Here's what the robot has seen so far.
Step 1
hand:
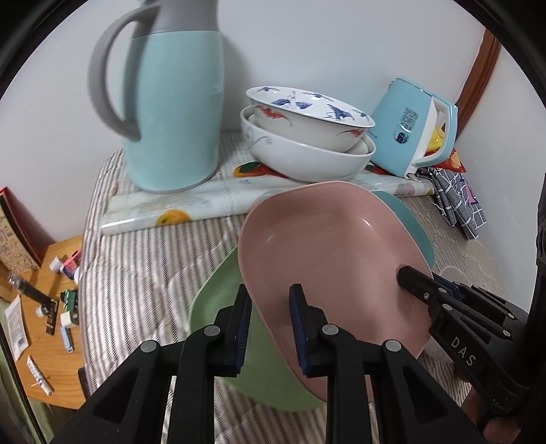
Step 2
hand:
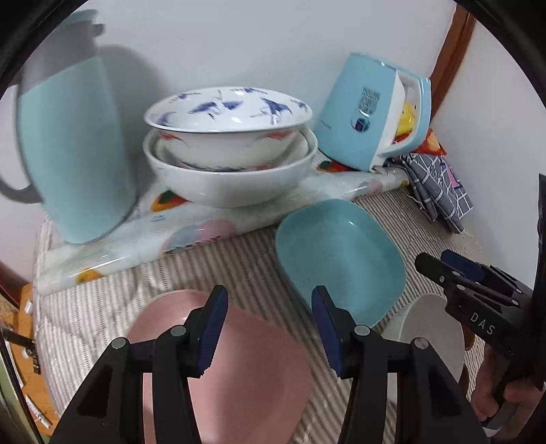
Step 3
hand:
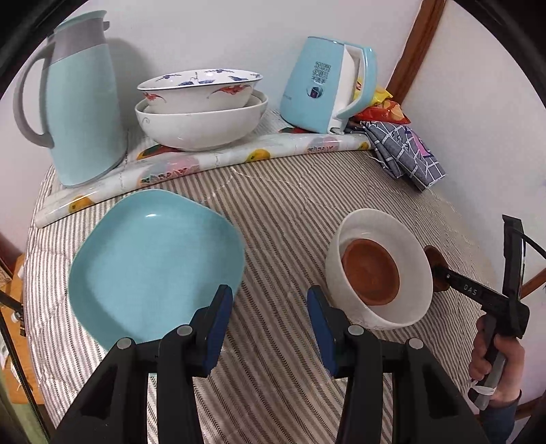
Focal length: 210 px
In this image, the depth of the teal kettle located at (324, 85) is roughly 11.5 inches.
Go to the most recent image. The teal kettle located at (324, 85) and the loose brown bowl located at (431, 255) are 13.0 inches apart.
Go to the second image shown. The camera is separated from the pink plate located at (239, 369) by 5.5 inches.
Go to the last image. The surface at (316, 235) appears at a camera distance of 9.5 inches.
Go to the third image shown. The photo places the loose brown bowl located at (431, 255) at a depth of 9.5 inches.
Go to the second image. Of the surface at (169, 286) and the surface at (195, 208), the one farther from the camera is the surface at (195, 208).
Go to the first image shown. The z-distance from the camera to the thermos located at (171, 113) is 6.2 inches.
